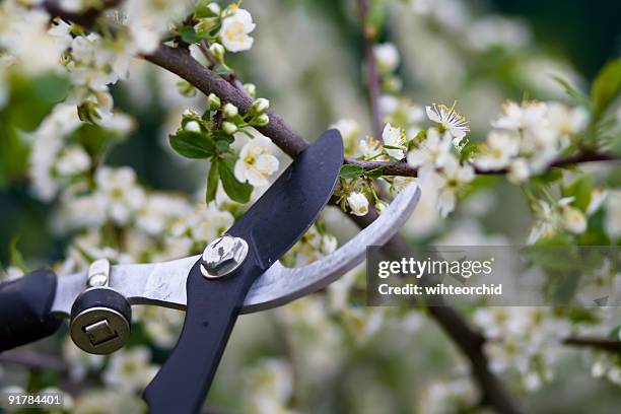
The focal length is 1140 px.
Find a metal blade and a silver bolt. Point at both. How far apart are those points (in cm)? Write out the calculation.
Metal blade: pixel (265, 287), depth ≈ 38.5 cm
Silver bolt: pixel (223, 256), depth ≈ 38.8 cm
Offset across the image ≈ 1.8 cm
Depth offset = 38.8 − 38.5 = 0.3 cm
Total distance = √(offset across the image² + depth offset²) = √(1.8² + 0.3²) = 1.8 cm
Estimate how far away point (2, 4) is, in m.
0.371
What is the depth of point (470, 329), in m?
0.515
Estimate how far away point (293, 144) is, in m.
0.406
